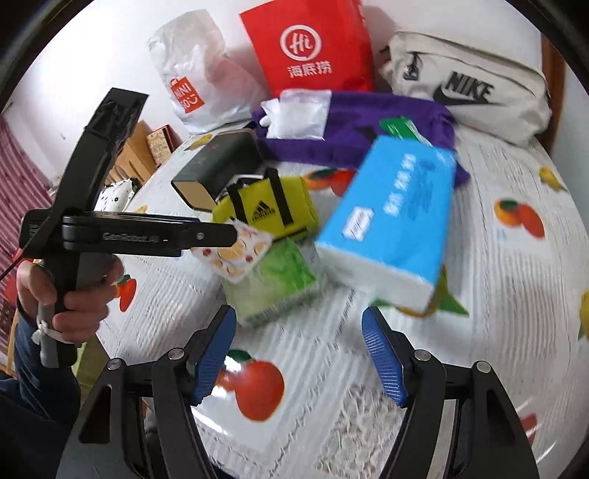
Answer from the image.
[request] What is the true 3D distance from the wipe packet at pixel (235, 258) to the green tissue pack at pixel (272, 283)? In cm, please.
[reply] Close to 5 centimetres.
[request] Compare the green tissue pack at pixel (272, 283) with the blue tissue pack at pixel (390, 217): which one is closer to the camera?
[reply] The blue tissue pack is closest.
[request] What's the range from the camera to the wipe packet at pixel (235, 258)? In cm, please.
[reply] Its depth is about 20 centimetres.
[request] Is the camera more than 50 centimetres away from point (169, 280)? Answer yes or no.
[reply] No.
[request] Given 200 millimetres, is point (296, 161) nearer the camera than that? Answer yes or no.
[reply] No.
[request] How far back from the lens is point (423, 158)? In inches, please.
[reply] Close to 7 inches.
